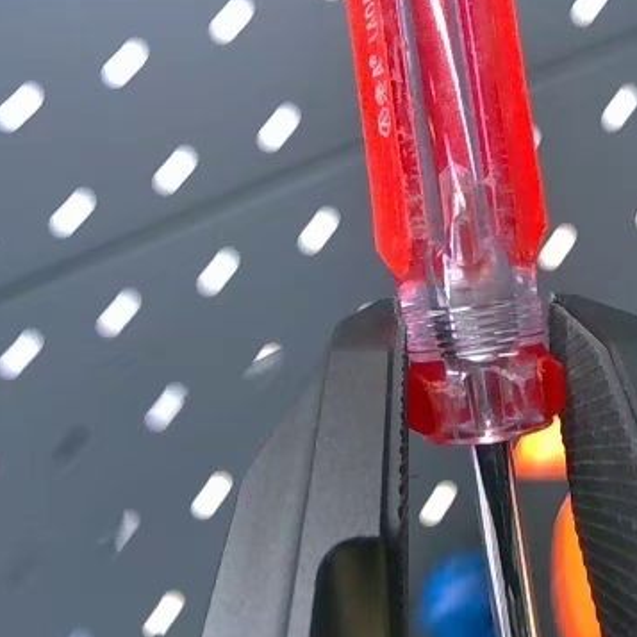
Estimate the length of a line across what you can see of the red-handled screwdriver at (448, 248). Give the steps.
True span ≈ 2.2 cm
Endpoints: (382, 257), (539, 237)
Span in the image = sqrt((539 - 382)^2 + (257 - 237)^2) = 158 px
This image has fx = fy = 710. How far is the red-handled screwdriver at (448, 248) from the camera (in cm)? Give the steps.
Depth = focal length * true span / span in the image = 710 * 2.2 / 158 = 9.9 cm
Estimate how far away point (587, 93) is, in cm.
15.5
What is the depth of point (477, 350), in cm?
9.2
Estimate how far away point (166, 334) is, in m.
0.16
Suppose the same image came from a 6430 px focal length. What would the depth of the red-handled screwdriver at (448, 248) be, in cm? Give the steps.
Depth = focal length * true span / span in the image = 6430 * 2.2 / 158 = 89.5 cm
